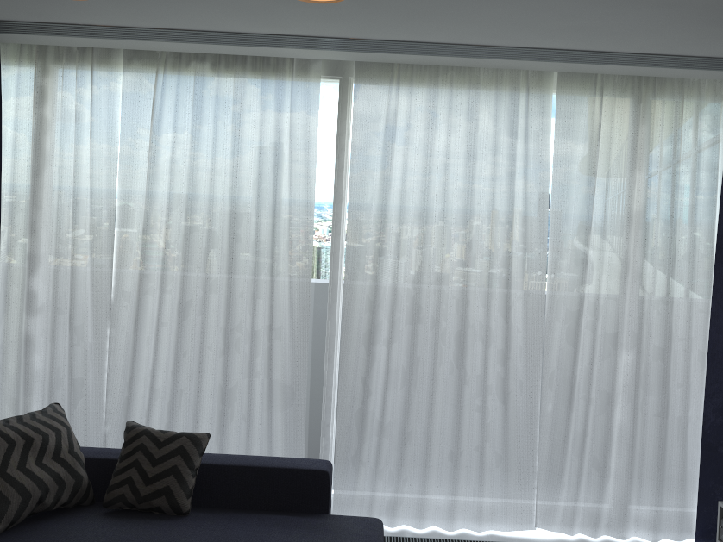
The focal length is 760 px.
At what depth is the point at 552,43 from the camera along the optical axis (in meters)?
3.46

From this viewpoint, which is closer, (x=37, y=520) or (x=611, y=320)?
(x=37, y=520)

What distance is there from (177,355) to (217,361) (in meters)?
0.23

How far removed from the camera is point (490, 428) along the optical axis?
4.26 meters

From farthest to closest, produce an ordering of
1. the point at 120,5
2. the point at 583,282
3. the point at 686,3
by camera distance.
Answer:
the point at 583,282
the point at 120,5
the point at 686,3

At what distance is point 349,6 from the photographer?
9.99 ft

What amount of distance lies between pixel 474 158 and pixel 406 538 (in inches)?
81.9

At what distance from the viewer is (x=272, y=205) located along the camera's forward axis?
13.8 ft

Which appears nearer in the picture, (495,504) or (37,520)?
(37,520)

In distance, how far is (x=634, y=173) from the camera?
4093 millimetres

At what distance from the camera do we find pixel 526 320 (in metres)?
4.18

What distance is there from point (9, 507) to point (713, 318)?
11.7 ft

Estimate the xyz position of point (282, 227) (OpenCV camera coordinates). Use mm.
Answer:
(-441, -243, 4267)

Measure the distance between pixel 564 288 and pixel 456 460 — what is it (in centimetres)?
112

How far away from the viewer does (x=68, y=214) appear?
430 centimetres

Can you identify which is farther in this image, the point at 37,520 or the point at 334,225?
the point at 334,225

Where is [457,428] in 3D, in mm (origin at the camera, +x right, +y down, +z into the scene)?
(526, 859, 4205)

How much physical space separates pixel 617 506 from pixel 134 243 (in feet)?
10.0

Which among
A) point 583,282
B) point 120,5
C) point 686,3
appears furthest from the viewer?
point 583,282

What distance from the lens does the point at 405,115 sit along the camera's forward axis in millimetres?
4147

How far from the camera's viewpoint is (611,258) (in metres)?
4.20

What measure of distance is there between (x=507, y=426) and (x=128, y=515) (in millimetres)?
1983

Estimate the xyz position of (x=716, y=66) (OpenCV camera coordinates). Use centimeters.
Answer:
(177, -102, 370)
